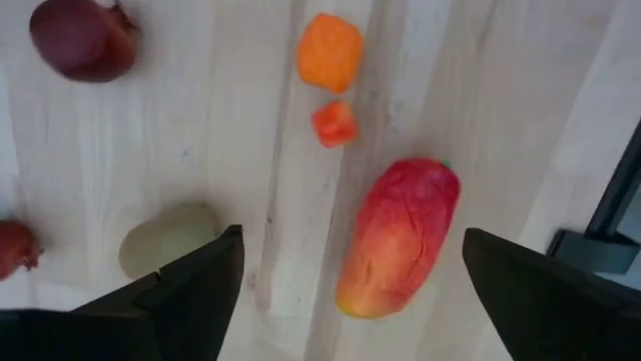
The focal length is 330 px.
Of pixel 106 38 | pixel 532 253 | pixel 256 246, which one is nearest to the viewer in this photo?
pixel 532 253

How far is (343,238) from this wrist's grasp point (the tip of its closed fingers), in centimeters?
13.5

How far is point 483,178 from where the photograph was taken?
22.2 centimetres

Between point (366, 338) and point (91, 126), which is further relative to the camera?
point (366, 338)

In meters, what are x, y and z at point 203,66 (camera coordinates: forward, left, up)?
(0.208, 0.077, 0.075)

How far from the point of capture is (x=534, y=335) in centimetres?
7.5

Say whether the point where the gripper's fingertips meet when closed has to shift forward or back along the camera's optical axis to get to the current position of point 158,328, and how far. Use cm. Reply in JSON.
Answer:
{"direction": "back", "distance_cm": 4.9}

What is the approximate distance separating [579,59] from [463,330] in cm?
21.2

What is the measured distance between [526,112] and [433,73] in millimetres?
66

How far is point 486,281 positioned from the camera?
0.305ft

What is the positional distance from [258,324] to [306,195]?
0.127m

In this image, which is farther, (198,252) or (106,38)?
(106,38)

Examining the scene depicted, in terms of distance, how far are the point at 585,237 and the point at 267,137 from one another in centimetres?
23.3

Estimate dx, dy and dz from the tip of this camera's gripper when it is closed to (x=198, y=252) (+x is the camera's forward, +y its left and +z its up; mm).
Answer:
(-23, 43, 1)

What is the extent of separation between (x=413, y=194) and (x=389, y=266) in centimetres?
4.6

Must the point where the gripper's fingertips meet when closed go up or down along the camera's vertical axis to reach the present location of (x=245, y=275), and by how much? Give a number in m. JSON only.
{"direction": "down", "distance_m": 0.054}

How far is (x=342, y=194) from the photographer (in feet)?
0.759

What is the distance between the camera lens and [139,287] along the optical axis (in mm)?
66

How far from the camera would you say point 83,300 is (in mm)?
278

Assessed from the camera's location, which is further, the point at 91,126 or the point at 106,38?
the point at 91,126

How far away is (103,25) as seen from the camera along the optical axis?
0.562 ft

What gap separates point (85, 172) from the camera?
23.7 cm

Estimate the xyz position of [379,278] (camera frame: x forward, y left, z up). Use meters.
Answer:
(0.198, -0.034, -0.058)

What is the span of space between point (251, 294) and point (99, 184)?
0.471 ft

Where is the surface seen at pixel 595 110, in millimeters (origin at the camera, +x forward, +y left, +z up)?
(203, -172, 46)

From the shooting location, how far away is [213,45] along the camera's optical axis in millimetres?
203

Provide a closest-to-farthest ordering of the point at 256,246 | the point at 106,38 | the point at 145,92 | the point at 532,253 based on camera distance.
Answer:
1. the point at 532,253
2. the point at 106,38
3. the point at 145,92
4. the point at 256,246
